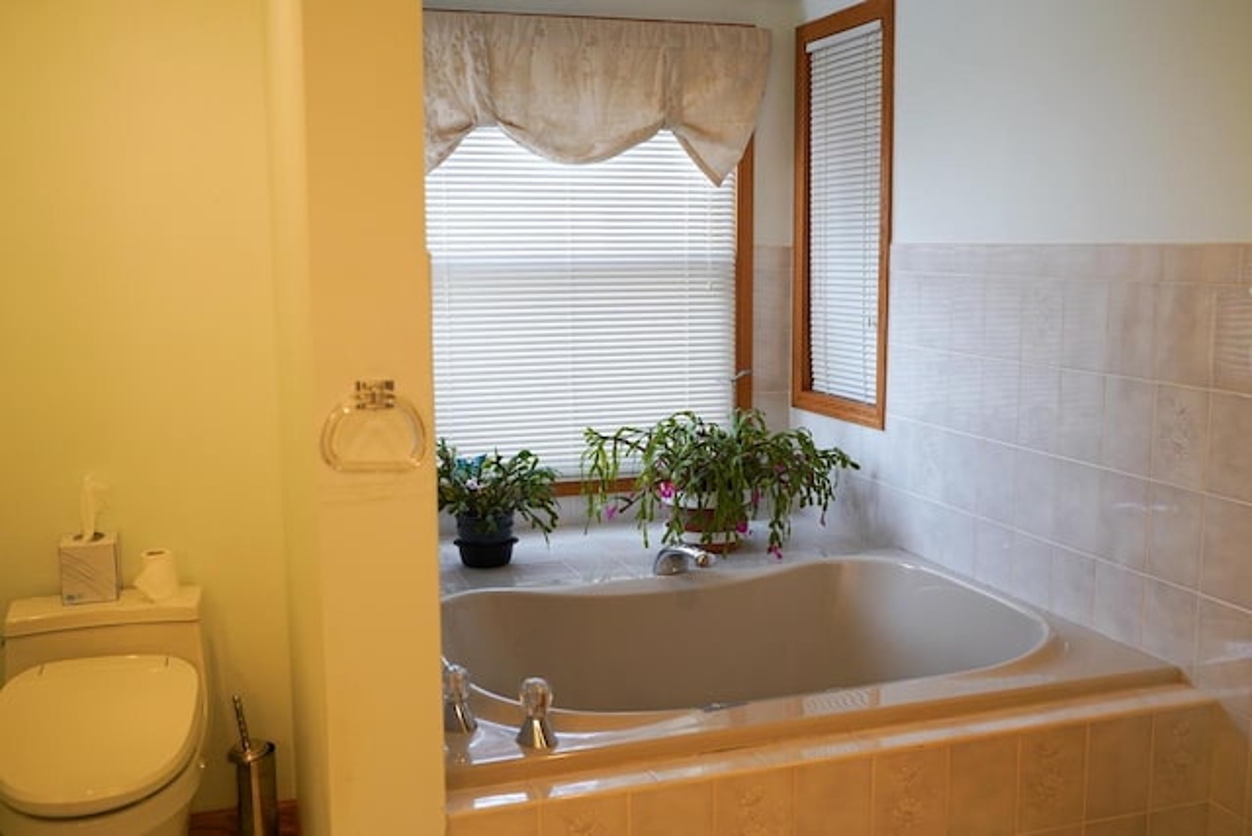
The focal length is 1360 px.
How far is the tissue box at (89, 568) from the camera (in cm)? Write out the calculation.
Edges: (95, 531), (95, 603)
Physical size ≈ 15.7 cm
Size in the image = 603 − 531 = 72 px
Distance = focal length × physical size / size in the image = 1360 × 15.7 / 72 = 296.6 cm
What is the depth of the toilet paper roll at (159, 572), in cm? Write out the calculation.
Edges: (156, 548), (156, 601)
Physical size ≈ 11.8 cm
Size in the image = 601 − 548 = 53 px
Distance = focal length × physical size / size in the image = 1360 × 11.8 / 53 = 302.8 cm
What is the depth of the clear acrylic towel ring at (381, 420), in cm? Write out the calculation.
Edges: (319, 442), (430, 442)
Physical size ≈ 18.6 cm
Size in the image = 430 − 319 = 111 px
Distance = focal length × physical size / size in the image = 1360 × 18.6 / 111 = 227.9 cm
